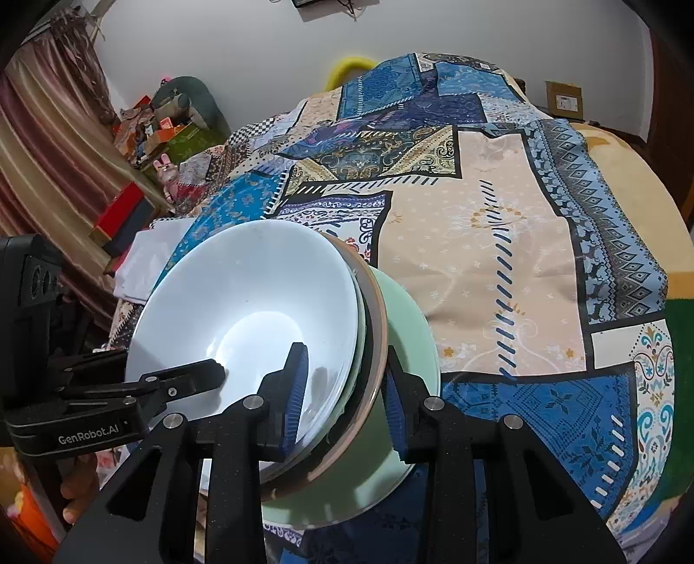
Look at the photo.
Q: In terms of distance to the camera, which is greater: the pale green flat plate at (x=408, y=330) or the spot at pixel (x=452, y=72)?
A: spot at pixel (x=452, y=72)
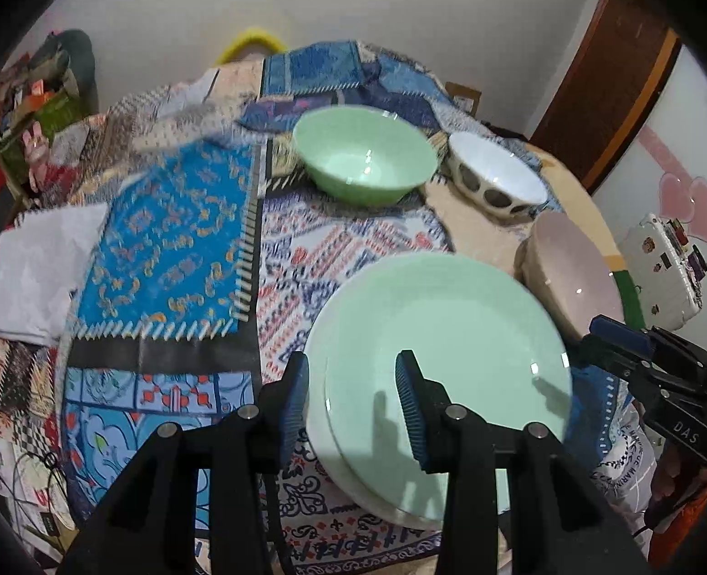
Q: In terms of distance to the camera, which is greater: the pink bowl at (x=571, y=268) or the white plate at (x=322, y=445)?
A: pink bowl
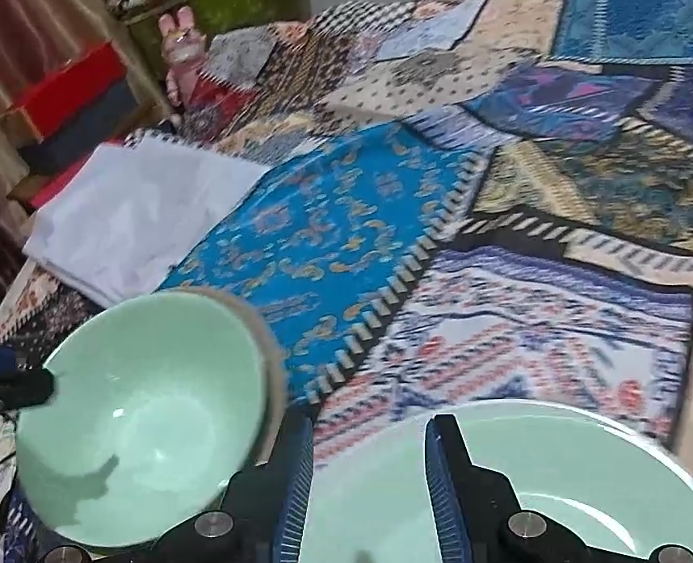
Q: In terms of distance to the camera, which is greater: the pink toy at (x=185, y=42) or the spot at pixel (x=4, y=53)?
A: spot at pixel (x=4, y=53)
